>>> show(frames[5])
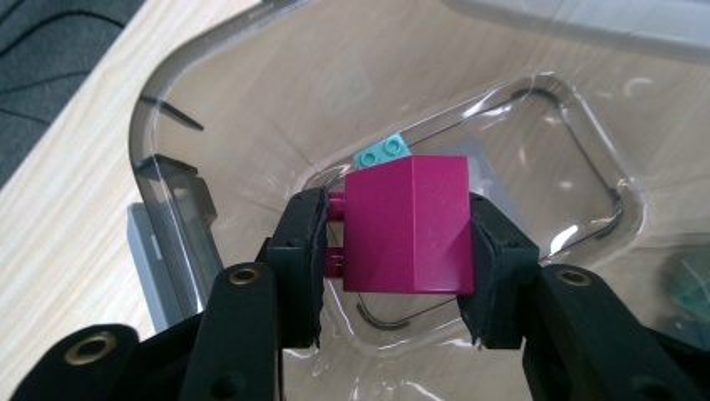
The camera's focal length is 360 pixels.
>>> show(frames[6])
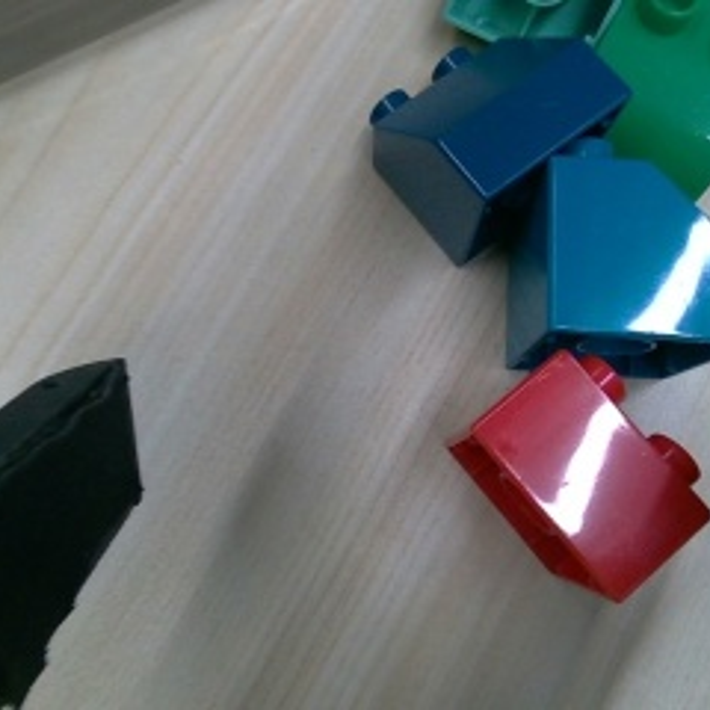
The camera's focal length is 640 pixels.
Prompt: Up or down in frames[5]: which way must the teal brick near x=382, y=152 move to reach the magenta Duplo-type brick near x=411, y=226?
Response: Down

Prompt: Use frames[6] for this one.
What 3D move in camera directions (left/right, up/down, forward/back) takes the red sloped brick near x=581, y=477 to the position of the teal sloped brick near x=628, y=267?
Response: 9 mm right, 31 mm up, 6 mm forward

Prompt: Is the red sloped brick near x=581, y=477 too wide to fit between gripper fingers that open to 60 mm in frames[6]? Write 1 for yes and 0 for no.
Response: 0

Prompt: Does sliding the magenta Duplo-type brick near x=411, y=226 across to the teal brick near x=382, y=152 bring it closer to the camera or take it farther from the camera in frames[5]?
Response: Farther

